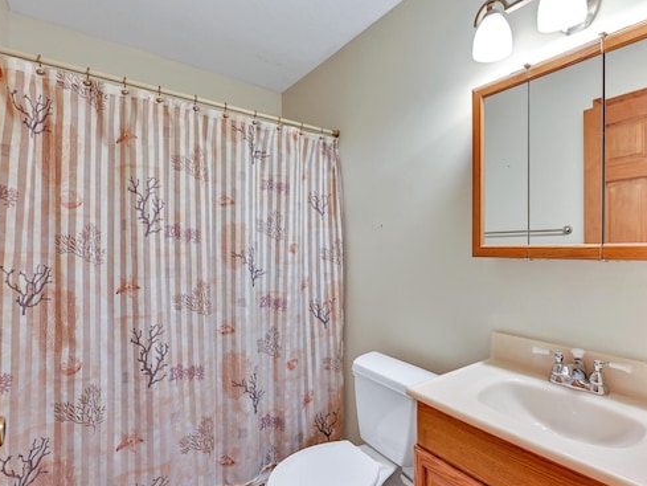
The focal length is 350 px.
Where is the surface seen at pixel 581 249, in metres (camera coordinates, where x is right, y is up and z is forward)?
(0.77, -0.02, 0.95)

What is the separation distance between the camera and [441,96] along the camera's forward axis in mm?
1449

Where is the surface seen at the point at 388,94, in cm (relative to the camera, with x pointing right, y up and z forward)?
(33, 74, 173)

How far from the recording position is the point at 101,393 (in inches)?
59.6

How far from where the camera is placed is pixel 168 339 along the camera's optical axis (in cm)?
165

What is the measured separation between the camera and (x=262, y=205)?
1.90 metres

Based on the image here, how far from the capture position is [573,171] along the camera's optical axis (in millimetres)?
1004

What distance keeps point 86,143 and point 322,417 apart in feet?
5.80

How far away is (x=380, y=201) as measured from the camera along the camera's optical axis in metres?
1.80

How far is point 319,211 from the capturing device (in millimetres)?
2040

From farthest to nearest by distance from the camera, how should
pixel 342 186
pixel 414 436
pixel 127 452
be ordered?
1. pixel 342 186
2. pixel 127 452
3. pixel 414 436

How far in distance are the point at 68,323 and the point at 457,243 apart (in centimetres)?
158

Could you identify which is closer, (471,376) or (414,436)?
(471,376)

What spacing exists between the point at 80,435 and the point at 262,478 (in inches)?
35.4

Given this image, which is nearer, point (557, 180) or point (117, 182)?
point (557, 180)

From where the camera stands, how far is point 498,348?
1.20 m

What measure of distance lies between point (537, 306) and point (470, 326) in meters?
0.29

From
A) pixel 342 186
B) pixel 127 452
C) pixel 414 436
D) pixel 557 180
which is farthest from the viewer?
pixel 342 186

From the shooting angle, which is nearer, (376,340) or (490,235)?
(490,235)

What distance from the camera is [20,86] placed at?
1400 mm

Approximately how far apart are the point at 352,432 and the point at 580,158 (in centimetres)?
178

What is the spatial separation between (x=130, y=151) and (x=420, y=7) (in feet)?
4.69

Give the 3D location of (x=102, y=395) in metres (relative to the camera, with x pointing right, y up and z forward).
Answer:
(-0.89, -0.62, 1.52)
